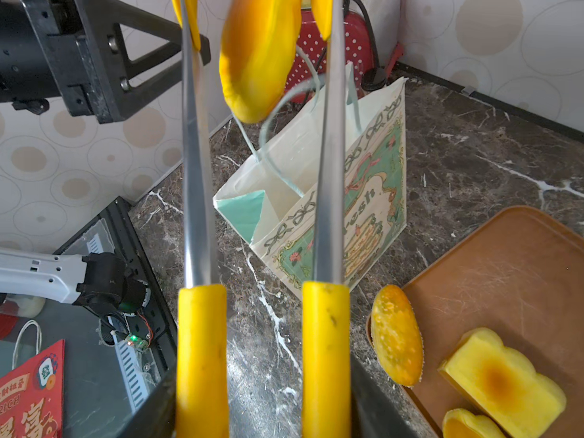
Identify the one closer to the camera: the spot at column 81, row 209 or the spot at column 60, row 268. -> the spot at column 60, row 268
ok so the spot at column 23, row 20 and the spot at column 512, row 167, which one is further away from the camera in this shot -> the spot at column 512, row 167
the camera and the spot at column 145, row 329 less than 30 inches apart? (Y/N) -> Y
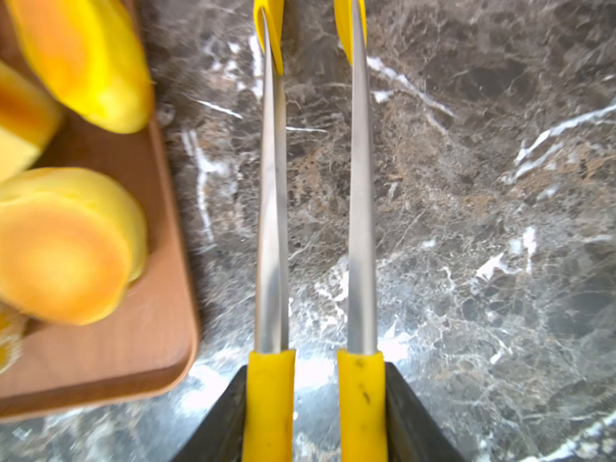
ok so the round bun at pixel column 56, row 248 and the spot at column 499, row 77, which one is further away from the camera in this shot -> the spot at column 499, row 77
the camera and the spot at column 471, row 297 less than 2.8 inches apart? (Y/N) -> N
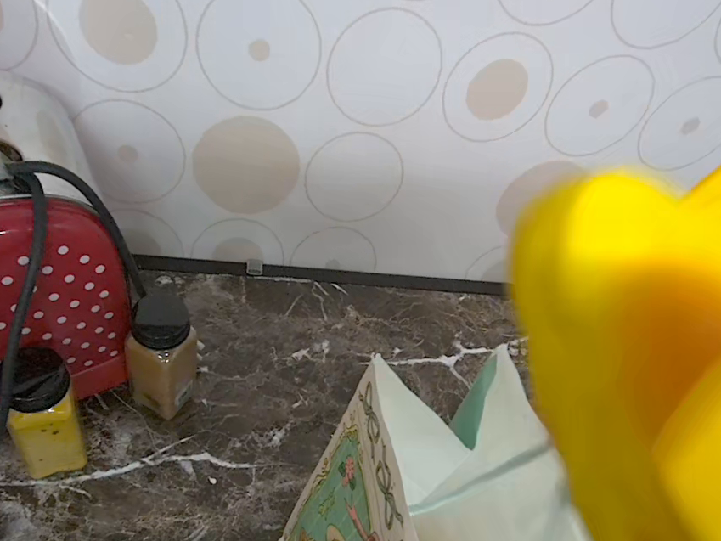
ok so the spot at column 89, row 270 and the spot at column 425, row 93, which one is further away from the camera in this shot -> the spot at column 425, row 93
the camera and the spot at column 556, row 177 less than 59 inches apart? (Y/N) -> Y
